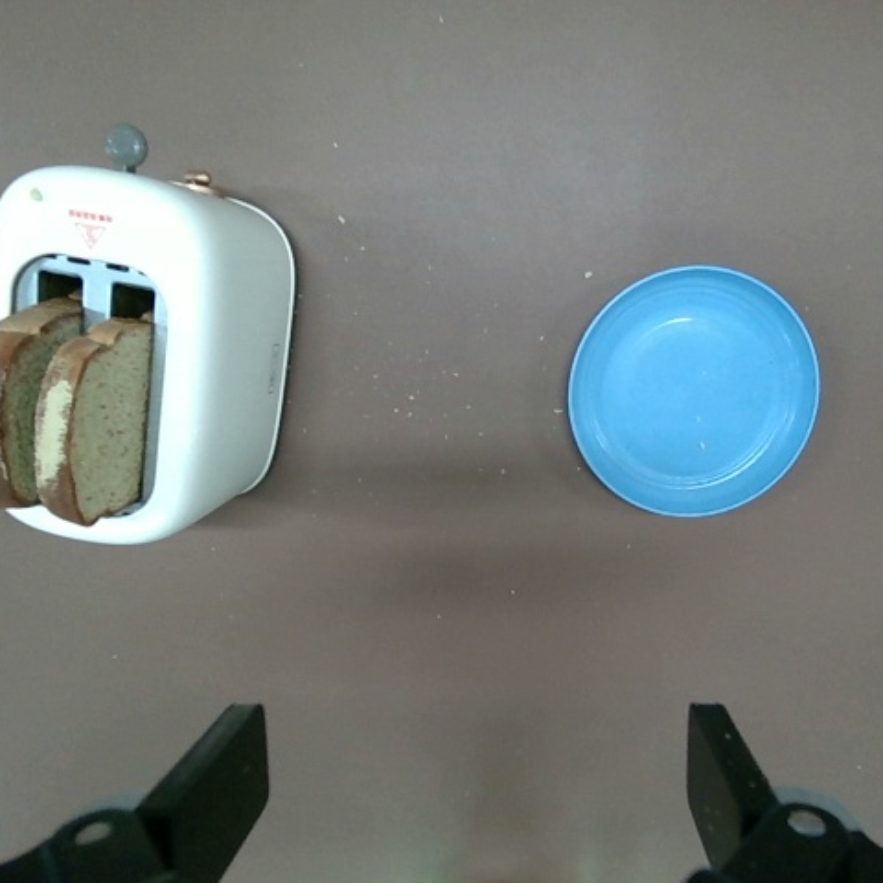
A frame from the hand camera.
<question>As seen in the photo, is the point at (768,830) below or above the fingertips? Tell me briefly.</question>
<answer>The point at (768,830) appears below the fingertips in the photo.</answer>
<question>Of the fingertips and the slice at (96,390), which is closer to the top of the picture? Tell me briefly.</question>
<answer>The slice at (96,390) is closer to the top edge than the fingertips.</answer>
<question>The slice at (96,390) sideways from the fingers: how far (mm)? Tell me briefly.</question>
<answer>213 millimeters left or so.</answer>
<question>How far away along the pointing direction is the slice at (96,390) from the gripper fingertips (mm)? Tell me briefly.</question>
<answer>The slice at (96,390): 211 millimeters.</answer>
